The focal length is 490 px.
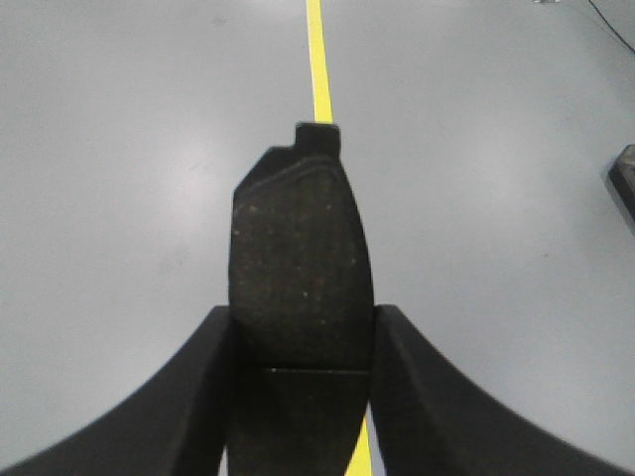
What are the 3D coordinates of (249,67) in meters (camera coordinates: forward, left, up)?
(1.689, 0.180, 0.514)

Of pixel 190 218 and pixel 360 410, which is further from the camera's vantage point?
pixel 190 218

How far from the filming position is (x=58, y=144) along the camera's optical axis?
1.474 m

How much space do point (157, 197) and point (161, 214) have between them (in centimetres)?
6.2

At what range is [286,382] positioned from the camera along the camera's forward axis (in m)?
0.118

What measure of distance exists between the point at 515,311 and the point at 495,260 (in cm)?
14.3

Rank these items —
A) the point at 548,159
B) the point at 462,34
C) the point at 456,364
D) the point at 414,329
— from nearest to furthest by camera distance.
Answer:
the point at 414,329 → the point at 456,364 → the point at 548,159 → the point at 462,34

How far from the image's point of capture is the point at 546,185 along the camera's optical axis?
141.6cm

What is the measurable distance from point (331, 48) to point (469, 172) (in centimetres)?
69.2

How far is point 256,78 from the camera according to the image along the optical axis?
165.3 cm

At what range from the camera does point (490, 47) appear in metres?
1.786

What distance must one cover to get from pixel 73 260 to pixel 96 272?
74mm

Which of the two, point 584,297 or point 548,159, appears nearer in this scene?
point 584,297

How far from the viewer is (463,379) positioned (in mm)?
88

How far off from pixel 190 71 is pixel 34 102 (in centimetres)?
49.5

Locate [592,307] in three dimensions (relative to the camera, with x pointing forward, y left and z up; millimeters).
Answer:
(1198, -703, -218)

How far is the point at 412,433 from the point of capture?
8.3 centimetres

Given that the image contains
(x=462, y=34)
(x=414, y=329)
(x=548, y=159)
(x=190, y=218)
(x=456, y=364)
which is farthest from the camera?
(x=462, y=34)

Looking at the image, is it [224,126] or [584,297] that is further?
[224,126]

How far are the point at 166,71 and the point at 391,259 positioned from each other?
1.001 m

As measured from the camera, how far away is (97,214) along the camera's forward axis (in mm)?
1324

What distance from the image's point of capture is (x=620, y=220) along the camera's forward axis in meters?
1.350

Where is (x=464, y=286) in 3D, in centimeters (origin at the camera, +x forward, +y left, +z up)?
(122.4, -40.3, -16.9)
